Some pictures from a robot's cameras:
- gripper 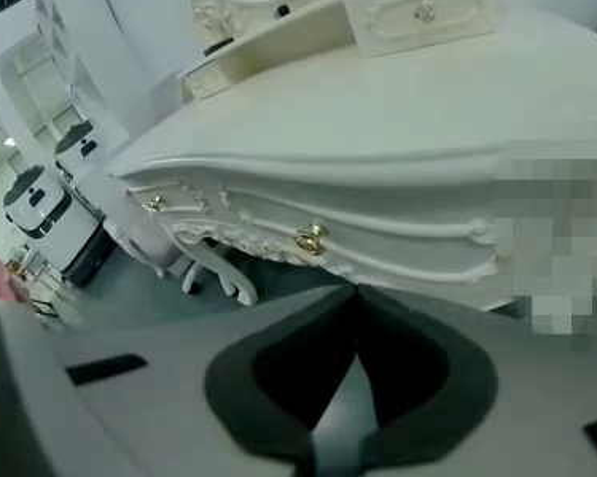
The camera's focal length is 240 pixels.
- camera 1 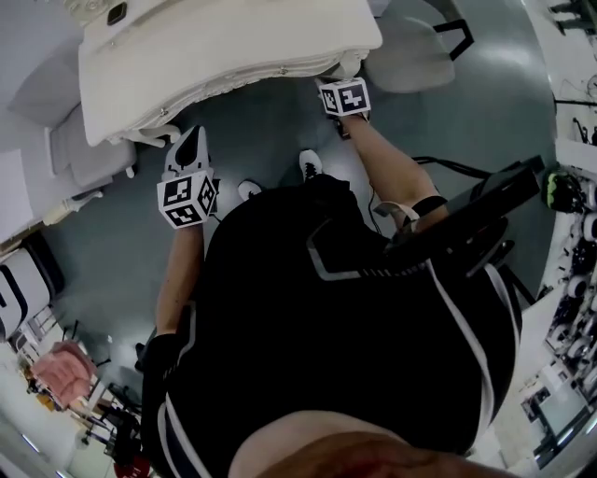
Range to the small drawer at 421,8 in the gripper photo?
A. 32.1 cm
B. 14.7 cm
B. 14.7 cm

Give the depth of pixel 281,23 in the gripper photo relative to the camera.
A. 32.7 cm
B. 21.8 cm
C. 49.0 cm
A. 32.7 cm

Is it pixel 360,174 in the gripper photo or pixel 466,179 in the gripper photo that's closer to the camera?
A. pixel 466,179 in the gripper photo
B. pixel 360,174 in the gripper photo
A. pixel 466,179 in the gripper photo

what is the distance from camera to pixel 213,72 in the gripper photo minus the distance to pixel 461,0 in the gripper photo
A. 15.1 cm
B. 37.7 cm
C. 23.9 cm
B. 37.7 cm

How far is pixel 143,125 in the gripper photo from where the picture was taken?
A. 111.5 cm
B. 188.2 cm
A. 111.5 cm

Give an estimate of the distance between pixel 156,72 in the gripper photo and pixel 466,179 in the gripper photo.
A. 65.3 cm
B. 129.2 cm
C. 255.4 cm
B. 129.2 cm

